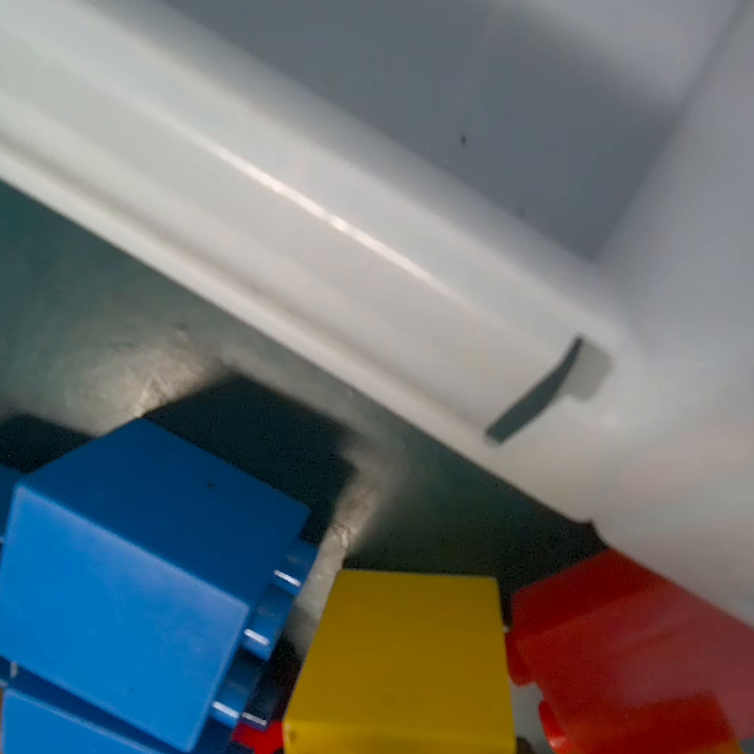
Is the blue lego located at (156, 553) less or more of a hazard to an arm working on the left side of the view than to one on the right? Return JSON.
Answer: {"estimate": "more"}
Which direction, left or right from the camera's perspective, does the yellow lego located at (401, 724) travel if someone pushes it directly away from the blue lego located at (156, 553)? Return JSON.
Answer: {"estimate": "right"}
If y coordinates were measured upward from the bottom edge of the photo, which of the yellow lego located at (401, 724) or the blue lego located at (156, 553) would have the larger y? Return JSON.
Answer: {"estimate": "the blue lego"}
